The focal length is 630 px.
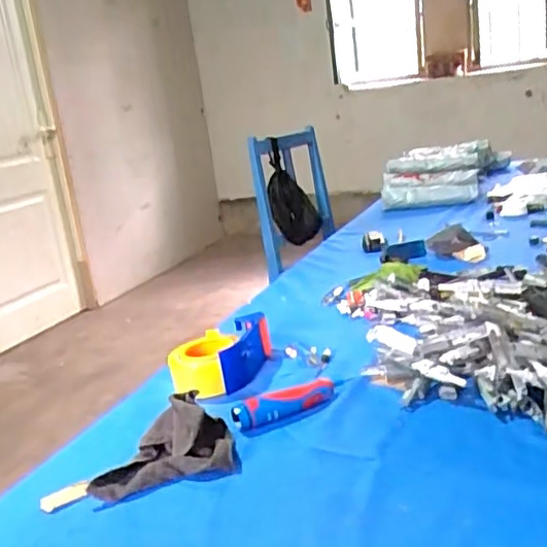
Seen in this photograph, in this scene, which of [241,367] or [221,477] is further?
[241,367]

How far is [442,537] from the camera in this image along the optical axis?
0.51 metres

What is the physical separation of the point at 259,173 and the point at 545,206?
1.00 metres

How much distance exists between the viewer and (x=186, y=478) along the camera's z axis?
2.114ft

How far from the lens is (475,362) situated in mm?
749

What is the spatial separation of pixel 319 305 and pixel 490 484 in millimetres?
548

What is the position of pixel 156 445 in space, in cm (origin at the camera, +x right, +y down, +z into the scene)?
(-12.9, 18.9, 69.6)

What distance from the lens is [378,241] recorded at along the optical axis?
1.37 meters

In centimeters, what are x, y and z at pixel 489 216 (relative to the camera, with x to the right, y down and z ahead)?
(52.3, -13.7, 151.3)

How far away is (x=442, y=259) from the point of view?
4.068 feet

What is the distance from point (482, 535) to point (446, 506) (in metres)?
0.04

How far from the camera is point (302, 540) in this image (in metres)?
0.53

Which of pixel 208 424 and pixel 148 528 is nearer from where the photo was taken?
pixel 148 528

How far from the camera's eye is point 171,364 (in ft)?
2.79

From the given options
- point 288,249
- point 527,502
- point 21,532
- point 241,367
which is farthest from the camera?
point 288,249

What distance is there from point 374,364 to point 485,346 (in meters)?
0.14

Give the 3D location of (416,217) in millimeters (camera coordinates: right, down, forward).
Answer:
(387, -150, 1695)

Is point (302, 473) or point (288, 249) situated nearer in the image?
point (302, 473)

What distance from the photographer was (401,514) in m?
0.55

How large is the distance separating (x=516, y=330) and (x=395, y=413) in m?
0.17

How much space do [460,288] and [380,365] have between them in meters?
0.16

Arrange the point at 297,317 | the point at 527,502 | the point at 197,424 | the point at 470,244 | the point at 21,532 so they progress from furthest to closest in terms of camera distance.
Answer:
the point at 470,244 > the point at 297,317 > the point at 197,424 > the point at 21,532 > the point at 527,502

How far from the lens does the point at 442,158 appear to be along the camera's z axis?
1856 millimetres
